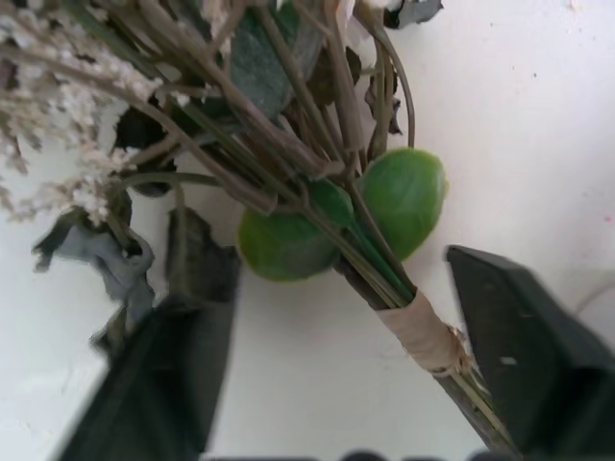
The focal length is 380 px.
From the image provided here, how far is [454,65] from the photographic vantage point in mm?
118

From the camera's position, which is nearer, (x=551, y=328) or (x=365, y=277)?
(x=551, y=328)

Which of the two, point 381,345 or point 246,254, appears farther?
point 381,345

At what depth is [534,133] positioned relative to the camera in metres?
0.126

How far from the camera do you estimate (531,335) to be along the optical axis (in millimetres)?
68

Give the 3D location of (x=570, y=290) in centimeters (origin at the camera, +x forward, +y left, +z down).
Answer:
(13.3, -9.3, 2.1)

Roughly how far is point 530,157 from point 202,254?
11.1cm

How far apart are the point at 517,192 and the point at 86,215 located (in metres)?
0.127

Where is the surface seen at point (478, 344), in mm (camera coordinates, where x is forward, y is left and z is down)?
(93, -42, 28)

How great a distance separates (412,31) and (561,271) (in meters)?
0.096

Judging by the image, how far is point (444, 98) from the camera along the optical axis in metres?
0.119

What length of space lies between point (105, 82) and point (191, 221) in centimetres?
3.8

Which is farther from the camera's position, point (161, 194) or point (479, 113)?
point (479, 113)

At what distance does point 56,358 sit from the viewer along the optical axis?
4.66 inches

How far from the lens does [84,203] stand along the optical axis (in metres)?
0.076

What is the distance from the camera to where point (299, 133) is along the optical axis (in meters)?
0.081

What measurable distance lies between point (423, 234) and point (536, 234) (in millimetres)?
63

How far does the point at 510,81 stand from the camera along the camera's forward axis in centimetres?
12.2

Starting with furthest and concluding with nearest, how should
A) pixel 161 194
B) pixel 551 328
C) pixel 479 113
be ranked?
pixel 479 113 → pixel 161 194 → pixel 551 328

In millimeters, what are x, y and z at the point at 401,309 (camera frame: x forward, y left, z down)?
(94, -23, 19)

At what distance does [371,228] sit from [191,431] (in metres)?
0.057

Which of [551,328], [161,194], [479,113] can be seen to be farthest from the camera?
[479,113]

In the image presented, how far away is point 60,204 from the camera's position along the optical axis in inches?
3.07
